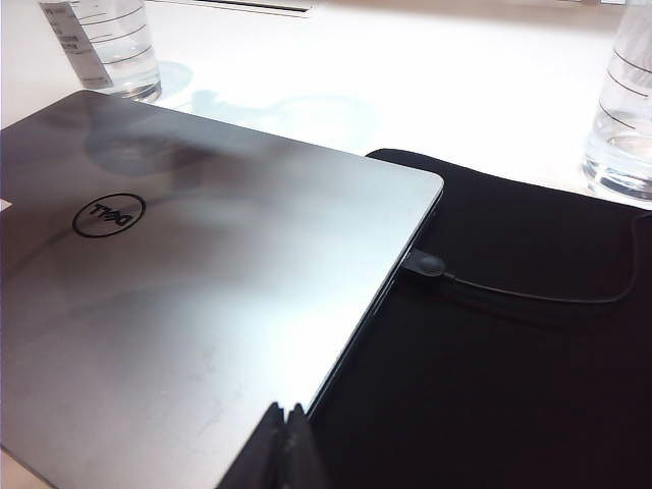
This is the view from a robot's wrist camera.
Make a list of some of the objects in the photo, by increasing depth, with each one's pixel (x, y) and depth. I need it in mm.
black desk mat: [449, 385]; 193 mm
silver Dell laptop: [169, 278]; 223 mm
black USB cable: [422, 263]; 232 mm
clear water bottle: [618, 149]; 270 mm
clear water bottle: [109, 47]; 369 mm

